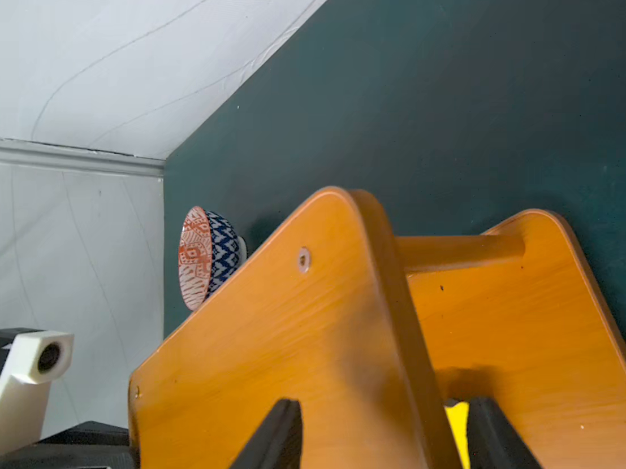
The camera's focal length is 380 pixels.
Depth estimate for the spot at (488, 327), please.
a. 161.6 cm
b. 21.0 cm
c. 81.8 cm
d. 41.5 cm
b.

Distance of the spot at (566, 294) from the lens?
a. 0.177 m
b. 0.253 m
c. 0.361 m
a.

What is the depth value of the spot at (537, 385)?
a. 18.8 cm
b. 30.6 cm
a.

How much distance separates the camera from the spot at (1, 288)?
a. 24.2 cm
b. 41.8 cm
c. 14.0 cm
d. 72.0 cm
d.

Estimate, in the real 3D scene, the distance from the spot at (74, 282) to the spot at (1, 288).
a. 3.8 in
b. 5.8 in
a.

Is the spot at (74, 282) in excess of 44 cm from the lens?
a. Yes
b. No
a.

